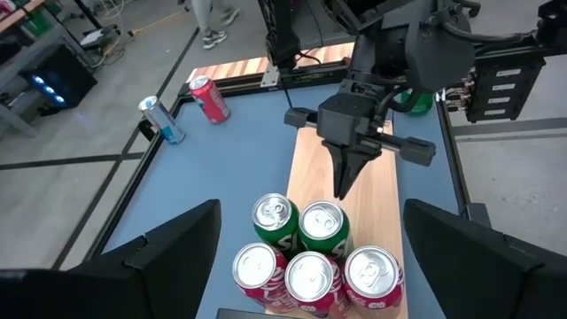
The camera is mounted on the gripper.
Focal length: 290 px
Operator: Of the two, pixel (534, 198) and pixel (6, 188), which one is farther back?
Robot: Pixel (6, 188).
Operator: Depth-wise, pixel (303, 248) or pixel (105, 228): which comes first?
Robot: Pixel (303, 248).
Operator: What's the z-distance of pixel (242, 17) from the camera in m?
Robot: 3.44 meters.
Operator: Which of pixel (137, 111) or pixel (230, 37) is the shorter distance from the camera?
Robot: Pixel (137, 111).
